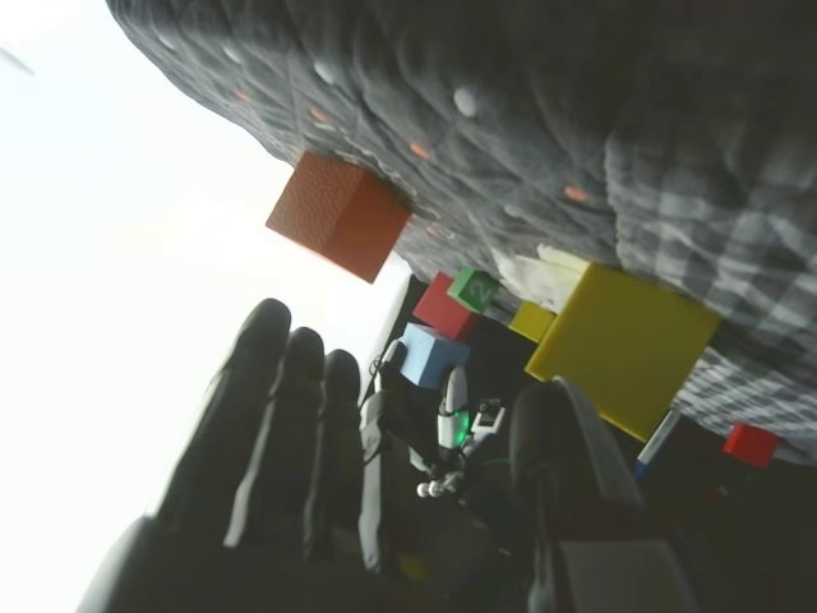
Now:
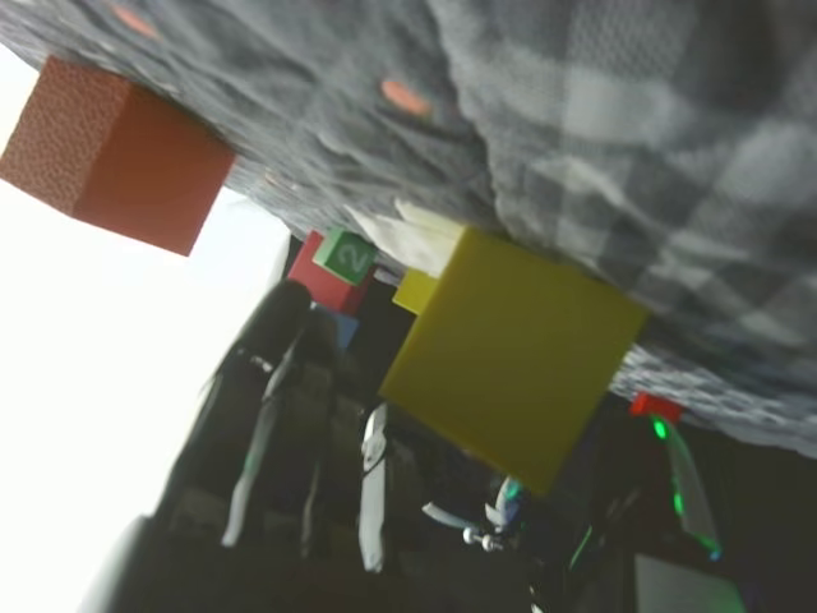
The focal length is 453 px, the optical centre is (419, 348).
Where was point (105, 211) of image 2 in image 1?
[335, 250]
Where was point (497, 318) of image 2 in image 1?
[615, 321]
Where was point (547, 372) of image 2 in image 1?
[649, 356]
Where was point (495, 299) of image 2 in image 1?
[614, 309]
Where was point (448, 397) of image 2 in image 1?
[582, 372]
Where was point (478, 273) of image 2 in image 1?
[603, 293]
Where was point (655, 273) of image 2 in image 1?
[718, 286]
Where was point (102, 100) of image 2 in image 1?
[343, 181]
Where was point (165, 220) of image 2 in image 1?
[366, 258]
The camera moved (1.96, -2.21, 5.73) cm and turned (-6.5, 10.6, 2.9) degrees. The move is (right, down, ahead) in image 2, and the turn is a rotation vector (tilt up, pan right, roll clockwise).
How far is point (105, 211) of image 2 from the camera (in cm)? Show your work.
In image 1: (335, 250)
Lens distortion: too large to triangulate
Estimated depth ≈ 13.5 cm
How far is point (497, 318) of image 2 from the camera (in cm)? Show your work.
In image 1: (615, 321)
Lens distortion: small
With the camera's turn undone = (615, 321) rotated by (6.5, -10.6, -2.9) degrees = (521, 264)
Shift in y = 264 - 318 = -54 px
Pixels from centre = 264 - 348 = -84 px
Depth = (focal length × move down - pixels from centre × move ahead) / shift = (453 × (-2.21) - (-84) × 5.73) / (-54) = (-1001.13 - (-481.32)) / (-54) = -519.81 / (-54) = 9.6 cm
